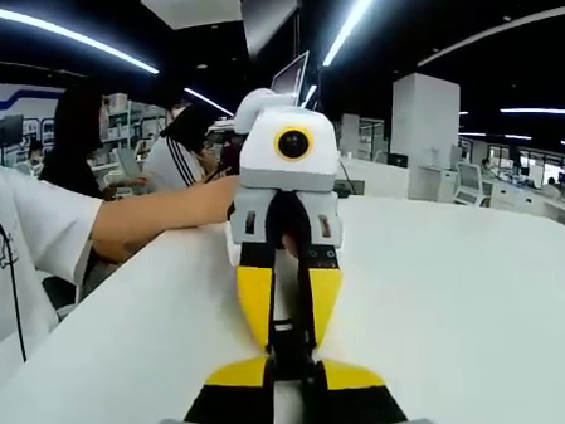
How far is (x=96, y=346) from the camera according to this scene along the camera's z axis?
0.121 m

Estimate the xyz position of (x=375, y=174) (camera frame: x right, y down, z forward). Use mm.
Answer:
(736, -316, 2019)

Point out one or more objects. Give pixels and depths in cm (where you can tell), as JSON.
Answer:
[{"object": "white table", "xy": [500, 323], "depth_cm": 15.3}, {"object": "white shirt", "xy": [44, 225]}, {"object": "black plastic buckle", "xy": [291, 351], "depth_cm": 13.4}]

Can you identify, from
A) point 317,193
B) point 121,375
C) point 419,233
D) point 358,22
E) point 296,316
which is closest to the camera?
point 121,375

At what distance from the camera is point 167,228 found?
13.96 inches

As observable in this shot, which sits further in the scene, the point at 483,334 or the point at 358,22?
the point at 358,22

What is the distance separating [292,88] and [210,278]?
0.760m

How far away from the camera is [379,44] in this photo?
3.481 meters

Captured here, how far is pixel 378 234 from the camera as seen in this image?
14.27 inches

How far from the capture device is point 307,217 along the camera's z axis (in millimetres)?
204

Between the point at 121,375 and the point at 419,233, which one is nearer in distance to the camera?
the point at 121,375

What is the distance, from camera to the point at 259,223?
0.653 ft

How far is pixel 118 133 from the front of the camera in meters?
4.423

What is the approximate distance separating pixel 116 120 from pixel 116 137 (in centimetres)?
36.2

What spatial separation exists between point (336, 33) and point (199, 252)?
4143 mm

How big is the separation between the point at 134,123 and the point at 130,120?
128 mm

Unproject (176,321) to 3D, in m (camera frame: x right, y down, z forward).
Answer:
(-0.074, 0.073, 0.162)

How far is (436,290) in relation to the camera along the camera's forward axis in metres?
0.211
